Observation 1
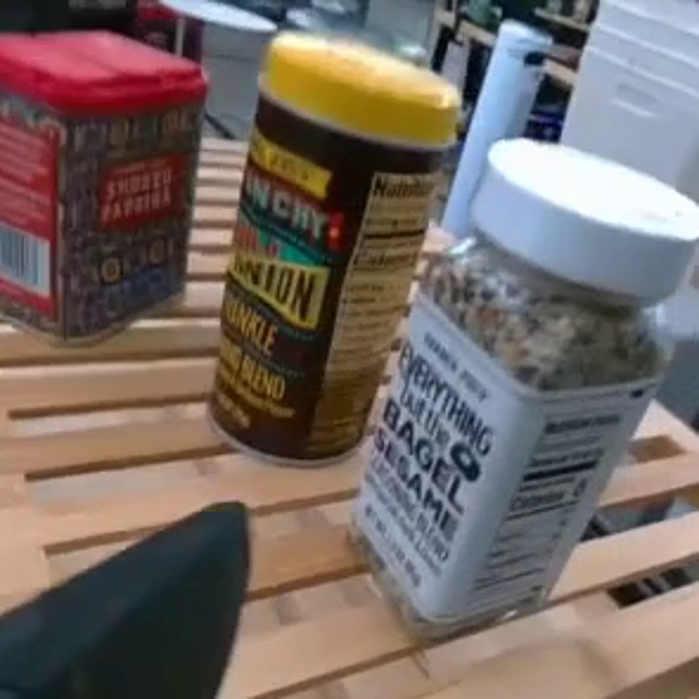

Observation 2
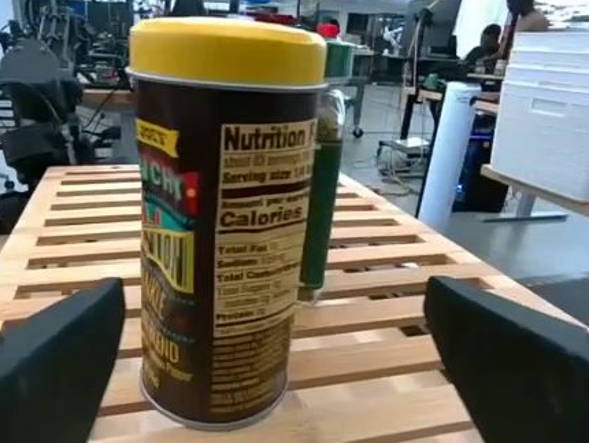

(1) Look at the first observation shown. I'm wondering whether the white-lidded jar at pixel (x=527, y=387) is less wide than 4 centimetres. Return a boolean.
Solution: False
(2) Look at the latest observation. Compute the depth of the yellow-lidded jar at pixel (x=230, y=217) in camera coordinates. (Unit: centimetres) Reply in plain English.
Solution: The camera sees the yellow-lidded jar at pixel (x=230, y=217) at a depth of 10.3 centimetres.
